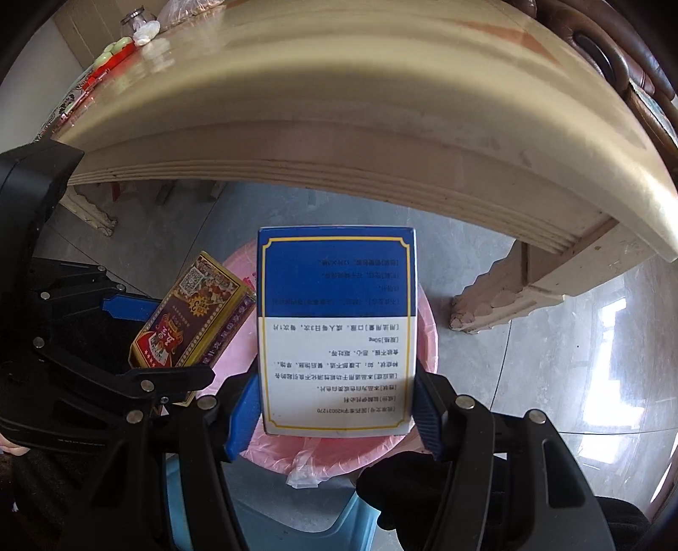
<question>what depth is the spot at (543, 196) at
Use centimetres.</question>
<answer>Around 10.8cm</answer>
<question>What's the distance to the spot at (318, 424) from the camera position? Use centimetres.</question>
<answer>Around 9.4cm</answer>
<question>Quick one: depth of the spot at (516, 247)? Use centimetres.</question>
<answer>Around 24.8cm</answer>
<question>The spot at (266, 437) and the spot at (476, 116): which of them is farther from the lens?</question>
<answer>The spot at (266, 437)</answer>
<question>Length of the straight line joining the spot at (543, 196) and the spot at (476, 116)? Use centimetres.</question>
<answer>Around 7.4cm</answer>
